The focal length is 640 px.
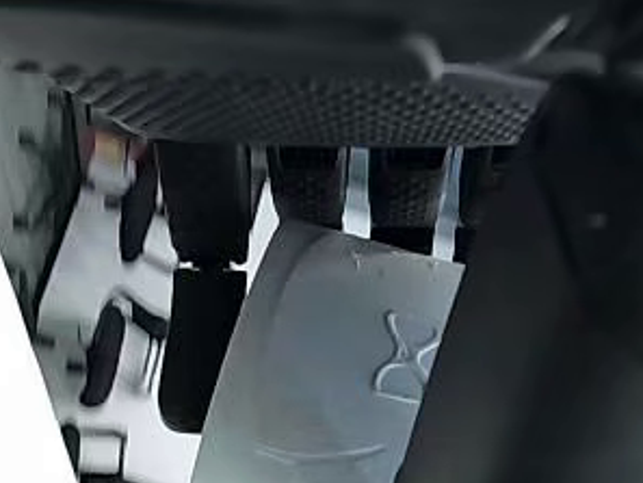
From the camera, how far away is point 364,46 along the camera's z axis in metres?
0.052

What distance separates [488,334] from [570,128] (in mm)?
17

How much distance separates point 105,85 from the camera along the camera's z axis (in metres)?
0.073

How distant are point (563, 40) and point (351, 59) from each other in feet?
0.052

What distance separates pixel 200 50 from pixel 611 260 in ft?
0.116

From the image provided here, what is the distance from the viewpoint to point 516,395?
0.155 feet

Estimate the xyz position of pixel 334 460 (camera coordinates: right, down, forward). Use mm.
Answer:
(2, 32, 92)

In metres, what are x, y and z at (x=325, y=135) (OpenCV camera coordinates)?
(0.001, -0.013, 0.082)

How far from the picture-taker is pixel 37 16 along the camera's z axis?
53 millimetres

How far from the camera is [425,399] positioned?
62mm

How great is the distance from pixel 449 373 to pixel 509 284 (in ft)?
0.039

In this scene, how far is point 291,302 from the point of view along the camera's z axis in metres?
0.103

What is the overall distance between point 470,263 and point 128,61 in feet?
0.112

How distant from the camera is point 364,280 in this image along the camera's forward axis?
105 millimetres

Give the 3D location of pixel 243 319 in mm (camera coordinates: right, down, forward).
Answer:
(-12, 12, 102)

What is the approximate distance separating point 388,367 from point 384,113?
40 millimetres

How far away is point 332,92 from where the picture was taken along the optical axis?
0.068 metres

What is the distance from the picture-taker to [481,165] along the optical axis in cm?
12.8
